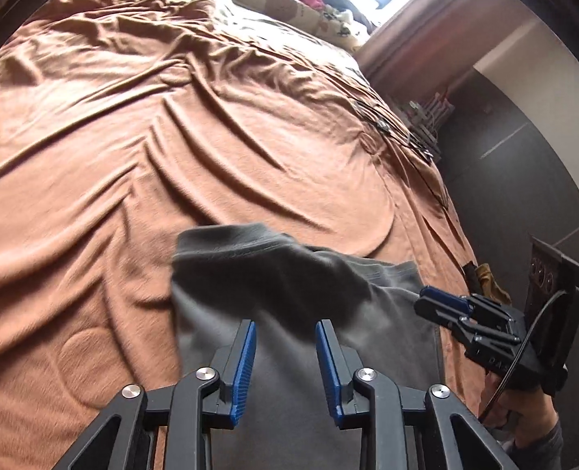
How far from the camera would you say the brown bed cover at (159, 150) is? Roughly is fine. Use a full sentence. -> From where the picture was taken, the brown bed cover at (159, 150) is about 214 millimeters away.
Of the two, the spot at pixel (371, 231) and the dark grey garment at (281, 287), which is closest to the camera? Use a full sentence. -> In this photo, of the spot at pixel (371, 231) and the dark grey garment at (281, 287), the one closer to the camera is the dark grey garment at (281, 287).
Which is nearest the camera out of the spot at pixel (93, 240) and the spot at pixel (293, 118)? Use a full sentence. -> Between the spot at pixel (93, 240) and the spot at pixel (293, 118), the one that comes first in depth is the spot at pixel (93, 240).
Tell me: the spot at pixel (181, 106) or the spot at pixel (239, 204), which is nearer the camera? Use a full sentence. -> Weighing the spot at pixel (181, 106) against the spot at pixel (239, 204) for camera distance, the nearer is the spot at pixel (239, 204).
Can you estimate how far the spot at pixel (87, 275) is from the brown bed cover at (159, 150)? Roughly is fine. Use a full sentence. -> The spot at pixel (87, 275) lies at a distance from the brown bed cover at (159, 150) of about 143 millimeters.
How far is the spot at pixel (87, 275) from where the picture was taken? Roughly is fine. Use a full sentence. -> Relative to the camera, the spot at pixel (87, 275) sits at a depth of 123 millimeters.
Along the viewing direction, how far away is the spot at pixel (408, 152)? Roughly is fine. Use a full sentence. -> From where the picture was taken, the spot at pixel (408, 152) is about 544 millimeters away.
